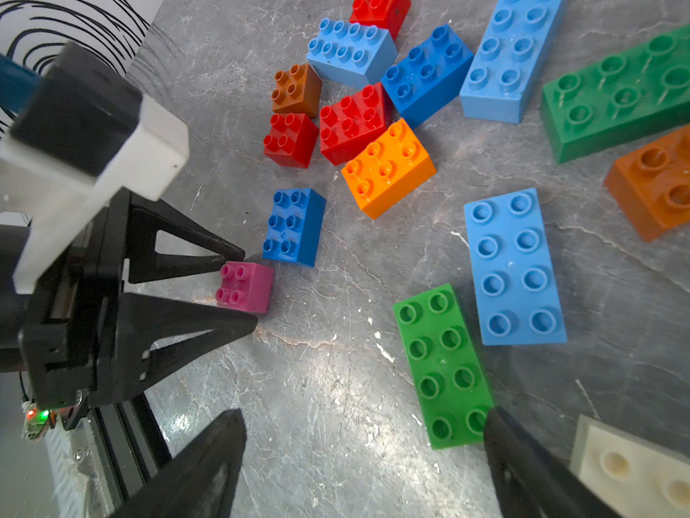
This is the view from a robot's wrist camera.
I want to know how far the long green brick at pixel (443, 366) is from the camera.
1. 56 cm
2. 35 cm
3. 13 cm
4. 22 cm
3
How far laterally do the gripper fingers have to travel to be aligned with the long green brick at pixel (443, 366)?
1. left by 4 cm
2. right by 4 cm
2
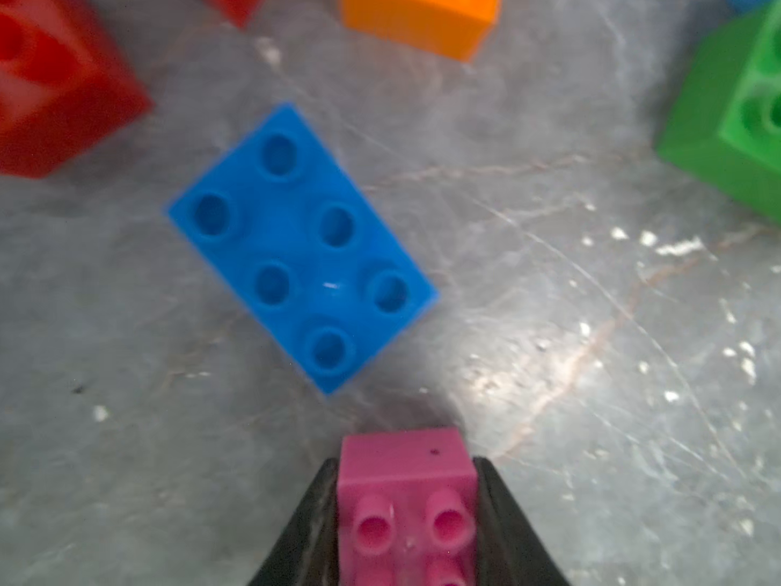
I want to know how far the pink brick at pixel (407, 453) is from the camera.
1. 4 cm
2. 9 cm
2
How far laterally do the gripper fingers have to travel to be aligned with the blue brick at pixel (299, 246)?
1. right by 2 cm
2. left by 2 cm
2
